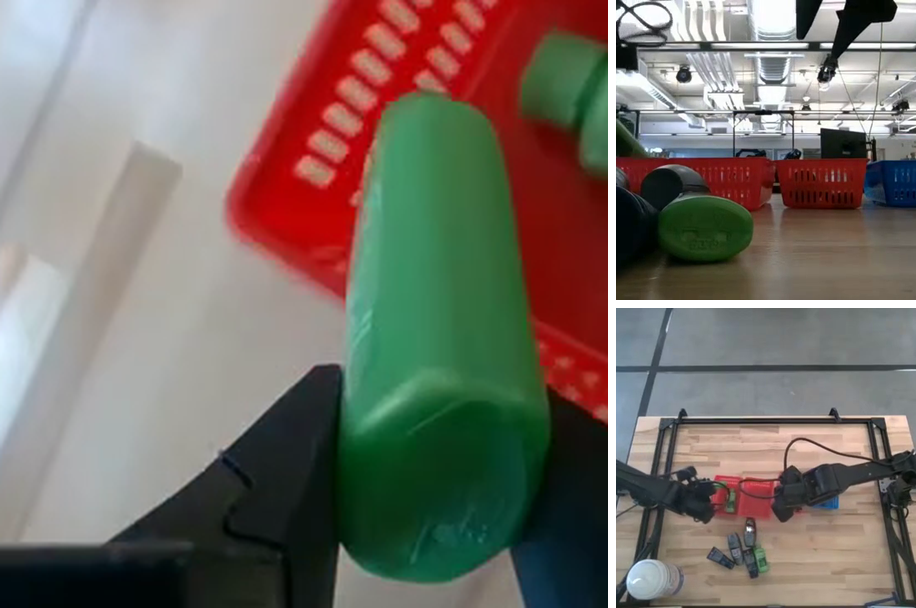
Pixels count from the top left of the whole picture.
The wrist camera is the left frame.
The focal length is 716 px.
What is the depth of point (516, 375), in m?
0.079
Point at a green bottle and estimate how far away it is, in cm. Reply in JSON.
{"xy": [436, 333], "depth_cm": 8.3}
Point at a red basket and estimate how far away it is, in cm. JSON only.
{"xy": [369, 82], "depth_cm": 19.2}
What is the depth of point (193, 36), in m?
0.274
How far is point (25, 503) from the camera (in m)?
0.275
